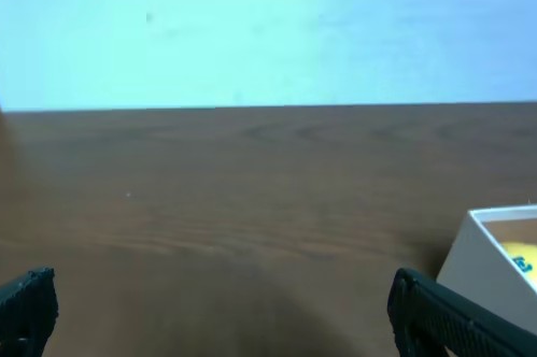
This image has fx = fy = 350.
the yellow ball lateral side relative to the gripper: Right.
remaining fingertip advance to the yellow ball: 10.7 cm.
